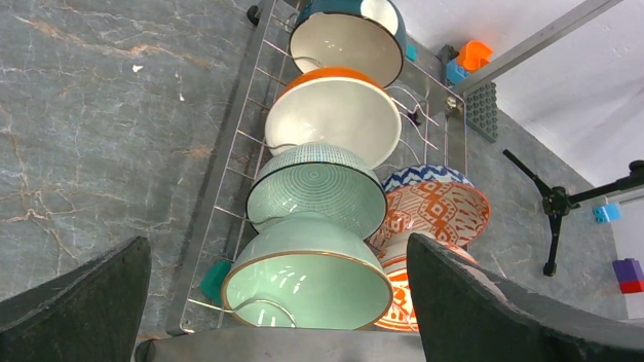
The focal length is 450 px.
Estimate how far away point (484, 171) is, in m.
0.681
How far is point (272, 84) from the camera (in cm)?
49.7
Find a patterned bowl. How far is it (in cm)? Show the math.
Position in the image: (315, 178)
Edges: (253, 184), (384, 193)
Size in pixels = sqrt((384 - 253)^2 + (193 - 184)^2) = 131 px
True size ≈ 9.8 cm
Distance from the camera = focal length * true size / size in pixels = 450 * 9.8 / 131 = 33.7 cm
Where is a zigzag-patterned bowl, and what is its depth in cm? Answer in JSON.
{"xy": [412, 174], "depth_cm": 39.6}
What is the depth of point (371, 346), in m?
0.191
